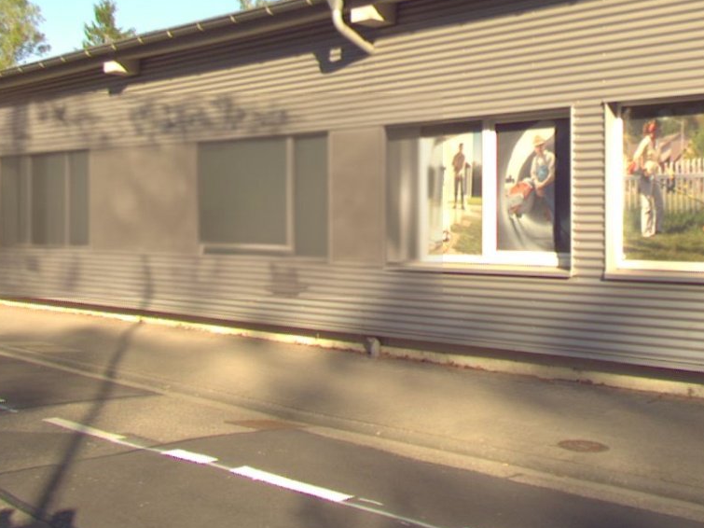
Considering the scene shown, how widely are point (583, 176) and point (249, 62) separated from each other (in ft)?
16.5

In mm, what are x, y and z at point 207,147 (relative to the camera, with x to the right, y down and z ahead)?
(-1811, -1443, 11957)

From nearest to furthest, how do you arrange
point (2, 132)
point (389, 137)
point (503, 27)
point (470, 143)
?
1. point (503, 27)
2. point (470, 143)
3. point (389, 137)
4. point (2, 132)

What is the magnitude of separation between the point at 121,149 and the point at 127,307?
218cm

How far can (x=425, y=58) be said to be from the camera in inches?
363

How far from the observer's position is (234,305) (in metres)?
11.6

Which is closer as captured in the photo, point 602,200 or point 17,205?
point 602,200

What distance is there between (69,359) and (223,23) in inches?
167

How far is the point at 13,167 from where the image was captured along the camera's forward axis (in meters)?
16.0

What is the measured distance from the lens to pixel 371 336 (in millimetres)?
9878

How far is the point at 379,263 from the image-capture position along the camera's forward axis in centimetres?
974

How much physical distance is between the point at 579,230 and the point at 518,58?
1.66m

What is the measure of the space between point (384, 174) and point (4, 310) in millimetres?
9512

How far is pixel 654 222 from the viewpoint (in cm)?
765

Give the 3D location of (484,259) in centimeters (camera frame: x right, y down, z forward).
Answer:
(130, -4, 896)

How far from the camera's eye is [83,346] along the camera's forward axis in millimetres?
12361

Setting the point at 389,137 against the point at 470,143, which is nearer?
the point at 470,143

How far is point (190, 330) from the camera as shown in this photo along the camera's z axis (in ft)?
41.3

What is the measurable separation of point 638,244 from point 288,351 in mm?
4769

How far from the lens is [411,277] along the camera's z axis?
9.41 meters

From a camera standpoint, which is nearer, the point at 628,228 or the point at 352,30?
the point at 628,228

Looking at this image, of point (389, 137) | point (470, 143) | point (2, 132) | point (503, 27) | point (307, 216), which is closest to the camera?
point (503, 27)

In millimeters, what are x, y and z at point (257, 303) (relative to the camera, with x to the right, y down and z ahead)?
(-1095, 450, 11241)
